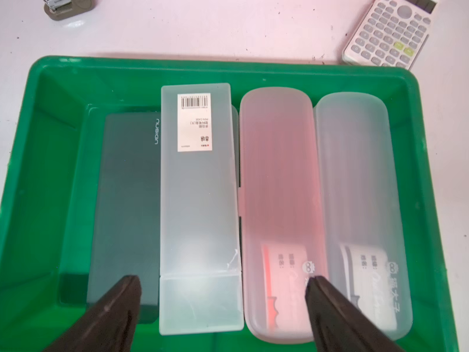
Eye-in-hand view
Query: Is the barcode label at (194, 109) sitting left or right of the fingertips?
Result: left
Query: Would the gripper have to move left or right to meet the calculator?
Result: right
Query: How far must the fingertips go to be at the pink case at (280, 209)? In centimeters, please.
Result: 10.5 cm
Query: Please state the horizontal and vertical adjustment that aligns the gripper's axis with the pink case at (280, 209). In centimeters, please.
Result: right: 4.7 cm / down: 2.2 cm
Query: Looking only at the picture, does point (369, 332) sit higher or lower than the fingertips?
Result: lower
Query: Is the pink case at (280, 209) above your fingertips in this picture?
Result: yes
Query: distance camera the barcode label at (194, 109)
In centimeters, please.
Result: 20.2 cm
